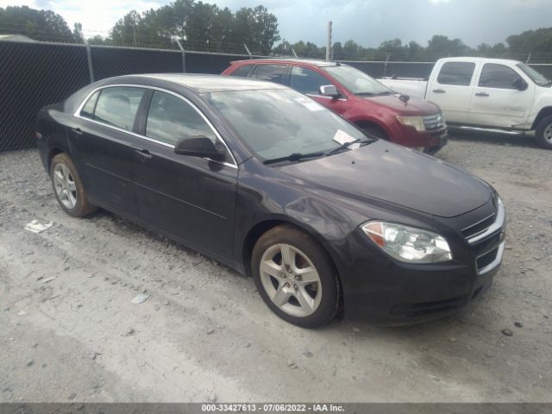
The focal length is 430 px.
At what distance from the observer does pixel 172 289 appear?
3.46 metres

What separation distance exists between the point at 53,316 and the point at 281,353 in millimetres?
1695

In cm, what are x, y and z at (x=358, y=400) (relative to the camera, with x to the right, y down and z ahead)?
(46, 109, 239)

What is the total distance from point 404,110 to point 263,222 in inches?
178

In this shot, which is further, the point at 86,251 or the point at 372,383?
the point at 86,251

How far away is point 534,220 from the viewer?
4.86m

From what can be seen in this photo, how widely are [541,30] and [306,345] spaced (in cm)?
3980

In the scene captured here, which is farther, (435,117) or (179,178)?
(435,117)

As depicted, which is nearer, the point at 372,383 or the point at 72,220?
the point at 372,383

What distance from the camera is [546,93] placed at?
875 centimetres

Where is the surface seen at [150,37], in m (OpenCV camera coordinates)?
(-8.70, -11.75, 29.56)

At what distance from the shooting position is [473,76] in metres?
9.52

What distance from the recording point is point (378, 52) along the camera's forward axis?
20297 millimetres

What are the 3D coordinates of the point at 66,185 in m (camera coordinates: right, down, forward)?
(-2.33, -0.23, 4.74)

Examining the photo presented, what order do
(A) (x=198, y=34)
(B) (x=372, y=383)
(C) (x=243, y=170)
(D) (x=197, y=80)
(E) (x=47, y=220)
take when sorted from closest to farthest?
(B) (x=372, y=383)
(C) (x=243, y=170)
(D) (x=197, y=80)
(E) (x=47, y=220)
(A) (x=198, y=34)

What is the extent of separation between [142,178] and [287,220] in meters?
1.56

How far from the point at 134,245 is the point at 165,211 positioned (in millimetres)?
790

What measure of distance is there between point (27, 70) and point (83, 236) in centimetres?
486

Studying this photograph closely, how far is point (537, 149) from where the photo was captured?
9000mm

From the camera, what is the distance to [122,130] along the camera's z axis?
3926mm

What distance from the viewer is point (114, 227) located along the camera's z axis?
4.62 metres

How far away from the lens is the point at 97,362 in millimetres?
2654

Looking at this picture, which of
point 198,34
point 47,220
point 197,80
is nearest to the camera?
point 197,80
